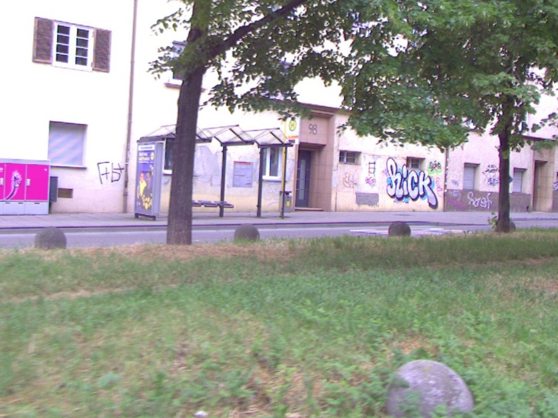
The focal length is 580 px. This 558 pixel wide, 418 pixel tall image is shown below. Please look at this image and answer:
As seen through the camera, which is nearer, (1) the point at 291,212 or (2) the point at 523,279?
(2) the point at 523,279

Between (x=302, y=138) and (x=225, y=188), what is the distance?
4221 mm

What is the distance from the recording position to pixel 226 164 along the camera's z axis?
2123cm

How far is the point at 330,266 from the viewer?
6.41 meters

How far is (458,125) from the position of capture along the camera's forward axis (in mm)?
6807

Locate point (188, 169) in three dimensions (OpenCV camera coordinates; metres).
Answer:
(-1.41, -0.58, 8.91)

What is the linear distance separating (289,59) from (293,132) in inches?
484

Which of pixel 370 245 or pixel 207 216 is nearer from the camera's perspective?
pixel 370 245

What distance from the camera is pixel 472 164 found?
30186 millimetres

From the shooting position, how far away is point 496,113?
12.6 metres

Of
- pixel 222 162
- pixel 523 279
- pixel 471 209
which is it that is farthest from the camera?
pixel 471 209

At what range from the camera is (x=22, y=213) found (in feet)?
49.5

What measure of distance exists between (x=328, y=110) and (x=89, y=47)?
10236 millimetres

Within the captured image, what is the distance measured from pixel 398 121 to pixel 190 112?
3.45 metres

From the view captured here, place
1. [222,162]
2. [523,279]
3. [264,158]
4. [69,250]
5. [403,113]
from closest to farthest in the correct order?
[69,250]
[403,113]
[523,279]
[222,162]
[264,158]

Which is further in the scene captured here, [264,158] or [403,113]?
[264,158]

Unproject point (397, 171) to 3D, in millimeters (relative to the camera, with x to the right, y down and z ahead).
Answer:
(5170, -1639, 26650)

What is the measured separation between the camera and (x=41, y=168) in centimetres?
1656

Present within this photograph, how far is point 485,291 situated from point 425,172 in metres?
22.3

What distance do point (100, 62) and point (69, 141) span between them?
2617 mm

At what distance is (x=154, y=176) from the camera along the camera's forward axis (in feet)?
52.8

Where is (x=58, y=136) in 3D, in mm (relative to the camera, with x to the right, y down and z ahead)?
(-6948, -2174, 17631)

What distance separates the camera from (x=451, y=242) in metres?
10.0
